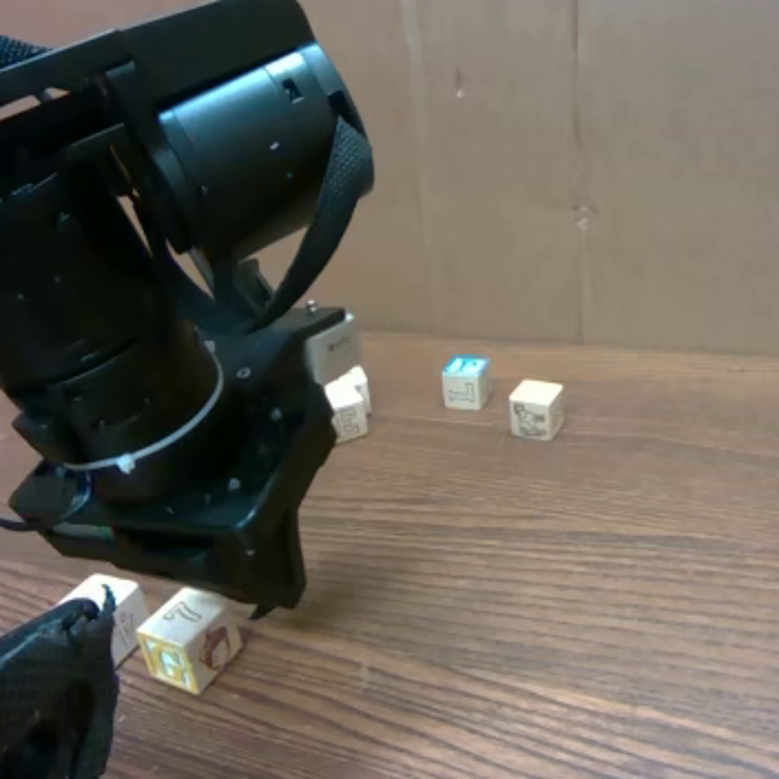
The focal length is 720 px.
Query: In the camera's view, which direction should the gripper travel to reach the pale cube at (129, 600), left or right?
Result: Left
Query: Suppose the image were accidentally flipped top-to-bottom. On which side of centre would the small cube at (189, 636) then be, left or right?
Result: Left
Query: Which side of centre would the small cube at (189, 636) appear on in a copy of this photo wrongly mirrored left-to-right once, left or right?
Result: Right
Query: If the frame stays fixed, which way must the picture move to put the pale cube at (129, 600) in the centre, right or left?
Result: Right
